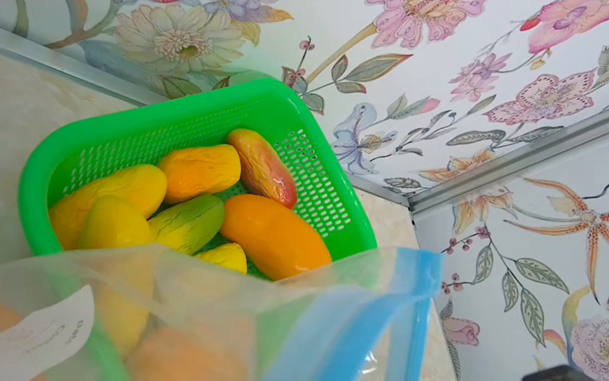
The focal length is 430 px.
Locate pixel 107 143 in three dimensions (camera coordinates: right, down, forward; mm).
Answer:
(-154, -35, 317)

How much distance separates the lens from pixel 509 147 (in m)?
0.837

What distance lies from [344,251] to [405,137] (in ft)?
0.927

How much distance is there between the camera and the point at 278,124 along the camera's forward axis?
53.1 centimetres

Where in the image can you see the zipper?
(325, 358)

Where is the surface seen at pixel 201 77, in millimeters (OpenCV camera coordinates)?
(-128, -130, 510)

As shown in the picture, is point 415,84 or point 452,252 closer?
point 415,84

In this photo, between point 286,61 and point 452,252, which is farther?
point 452,252

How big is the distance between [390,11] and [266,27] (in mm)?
139

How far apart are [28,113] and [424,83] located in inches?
19.32

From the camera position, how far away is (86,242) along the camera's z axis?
0.301m

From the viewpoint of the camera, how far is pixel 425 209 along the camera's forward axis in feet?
3.200

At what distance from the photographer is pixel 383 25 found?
497 mm

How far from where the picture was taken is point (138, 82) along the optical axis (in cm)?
49.4

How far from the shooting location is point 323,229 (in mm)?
543

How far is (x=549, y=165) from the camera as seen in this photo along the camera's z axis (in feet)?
2.771

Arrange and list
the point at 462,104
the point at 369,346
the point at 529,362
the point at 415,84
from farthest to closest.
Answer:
1. the point at 529,362
2. the point at 462,104
3. the point at 415,84
4. the point at 369,346

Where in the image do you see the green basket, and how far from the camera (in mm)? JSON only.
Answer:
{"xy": [186, 121], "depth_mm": 394}

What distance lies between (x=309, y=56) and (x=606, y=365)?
65.5 centimetres
